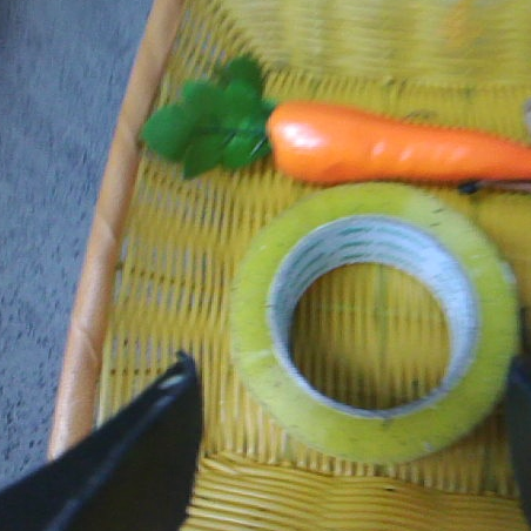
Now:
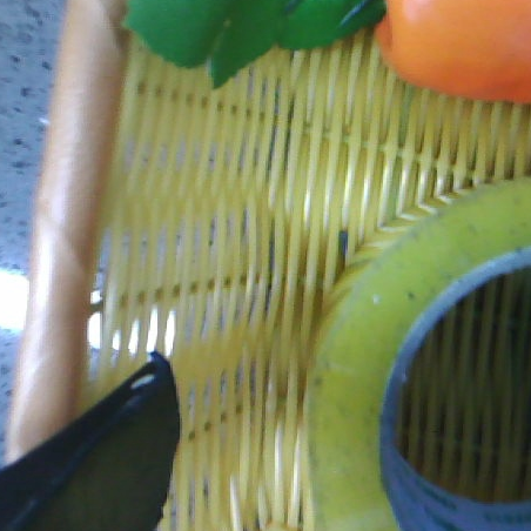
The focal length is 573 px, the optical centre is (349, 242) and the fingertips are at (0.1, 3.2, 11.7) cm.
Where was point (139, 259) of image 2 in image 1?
[142, 252]
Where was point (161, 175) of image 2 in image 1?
[156, 215]
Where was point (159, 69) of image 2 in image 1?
[155, 165]
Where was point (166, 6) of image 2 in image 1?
[160, 132]
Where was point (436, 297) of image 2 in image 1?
[295, 244]
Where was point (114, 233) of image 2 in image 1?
[131, 234]
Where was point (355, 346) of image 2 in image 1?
[253, 270]
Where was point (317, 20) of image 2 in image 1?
[239, 151]
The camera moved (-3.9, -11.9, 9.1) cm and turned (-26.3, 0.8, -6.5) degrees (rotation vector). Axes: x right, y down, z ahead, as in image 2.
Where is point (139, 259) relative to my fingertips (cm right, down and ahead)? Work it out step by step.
Match in image 1: (142, 252)
Lens distortion: small
Without the rotation = (142, 252) rotated by (26.3, -0.8, 6.5) degrees = (124, -58)
Shift in y = -58 − 259 = -317 px
Pixels from centre = -58 − 242 = -300 px
Depth = (focal length × move down − pixels from centre × move ahead) ÷ shift = (573 × (-11.9) − (-300) × 9.1) ÷ (-317) = (-6818.7 − (-2730)) ÷ (-317) = -4088.7 ÷ (-317) = 12.9 cm
Right of the camera = (x − centre x) × depth ÷ focal length = (139 − 349) × 12.9 ÷ 573 = -4.7 cm
Down from the camera = (y − centre y) × depth ÷ focal length = (259 − 242) × 12.9 ÷ 573 = 0.4 cm
From the fingertips = (right, down, depth) − fingertips = (-4.7, 0.4, 12.9) − (0.1, 3.2, 11.7) = (-4.8, -2.8, 1.2) cm
Would the fingertips close on that exact spot? no
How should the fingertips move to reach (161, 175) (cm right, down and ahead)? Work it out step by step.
Match in image 1: (156, 215)
Lens distortion: small
Without the rotation = (156, 215) rotated by (26.3, -0.8, 6.5) degrees = (138, -104)
Shift in y = -104 − 175 = -279 px
Pixels from centre = -104 − 242 = -346 px
Depth = (focal length × move down − pixels from centre × move ahead) ÷ shift = (573 × (-11.9) − (-346) × 9.1) ÷ (-279) = (-6818.7 − (-3148.6)) ÷ (-279) = -3670.1 ÷ (-279) = 13.2 cm
Right of the camera = (x − centre x) × depth ÷ focal length = (161 − 349) × 13.2 ÷ 573 = -4.3 cm
Down from the camera = (y − centre y) × depth ÷ focal length = (175 − 242) × 13.2 ÷ 573 = -1.5 cm
From the fingertips = (right, down, depth) − fingertips = (-4.3, -1.5, 13.2) − (0.1, 3.2, 11.7) = (-4.4, -4.7, 1.5) cm
Would the fingertips close on that exact spot? no
